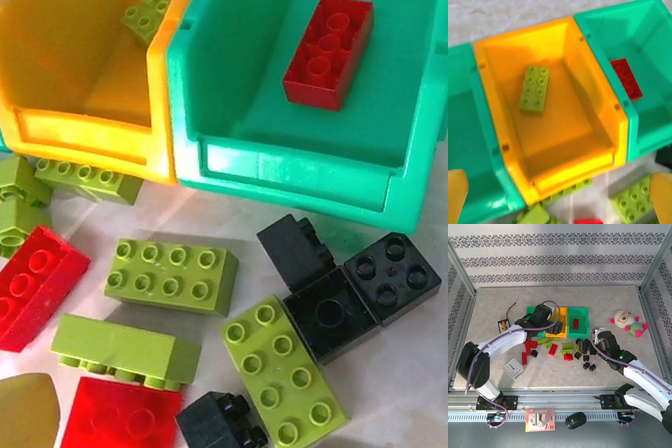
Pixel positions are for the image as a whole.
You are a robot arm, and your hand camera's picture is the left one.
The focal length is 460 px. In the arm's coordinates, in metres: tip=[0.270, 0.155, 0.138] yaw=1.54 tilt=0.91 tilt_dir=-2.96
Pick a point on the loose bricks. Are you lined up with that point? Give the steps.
Loose bricks: at (172, 276)
Spot straight below the gripper: (339, 414)
Gap right in the image ~ -0.078 m
Gap up in the image ~ 0.066 m
Image right, in the arm's axes = (cos(yaw), sin(yaw)) = (cos(1.54), sin(1.54)) = (0.031, 1.000)
Image up, in the arm's axes = (-sin(yaw), cos(yaw)) = (-1.000, 0.031)
Move = gap right * image right + gap up * image up = -0.078 * (0.031, 1.000) + 0.066 * (-1.000, 0.031) = (-0.068, -0.076) m
Target = tip + move = (0.270, 0.155) + (-0.068, -0.076) = (0.202, 0.079) m
Length of the move = sqrt((-0.068)**2 + (-0.076)**2) = 0.102 m
Lined up (within 0.02 m)? 0.102 >= 0.02, so no
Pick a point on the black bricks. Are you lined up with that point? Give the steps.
Black bricks: at (327, 316)
Spot straight below the gripper: (339, 414)
Gap right in the image ~ -0.001 m
Gap up in the image ~ 0.040 m
Image right, in the arm's axes = (cos(yaw), sin(yaw)) = (cos(1.54), sin(1.54)) = (0.031, 1.000)
Image up, in the arm's axes = (-sin(yaw), cos(yaw)) = (-1.000, 0.031)
Move = gap right * image right + gap up * image up = -0.001 * (0.031, 1.000) + 0.040 * (-1.000, 0.031) = (-0.040, 0.000) m
Target = tip + move = (0.270, 0.155) + (-0.040, 0.000) = (0.230, 0.155) m
Length of the move = sqrt((-0.040)**2 + 0.000**2) = 0.040 m
Lined up (within 0.02 m)? 0.040 >= 0.02, so no
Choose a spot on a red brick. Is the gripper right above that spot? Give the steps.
Red brick: at (329, 35)
Spot straight below the gripper: (339, 414)
Gap right in the image ~ 0.010 m, ignoring height (the point only appears left of the landing spot because of the viewpoint)
Gap up in the image ~ 0.194 m
Image right, in the arm's axes = (cos(yaw), sin(yaw)) = (cos(1.54), sin(1.54)) = (0.031, 1.000)
Image up, in the arm's axes = (-sin(yaw), cos(yaw)) = (-1.000, 0.031)
Move = gap right * image right + gap up * image up = 0.010 * (0.031, 1.000) + 0.194 * (-1.000, 0.031) = (-0.194, 0.016) m
Target = tip + move = (0.270, 0.155) + (-0.194, 0.016) = (0.076, 0.171) m
Length of the move = sqrt((-0.194)**2 + 0.016**2) = 0.195 m
Lined up (within 0.02 m)? 0.195 >= 0.02, so no
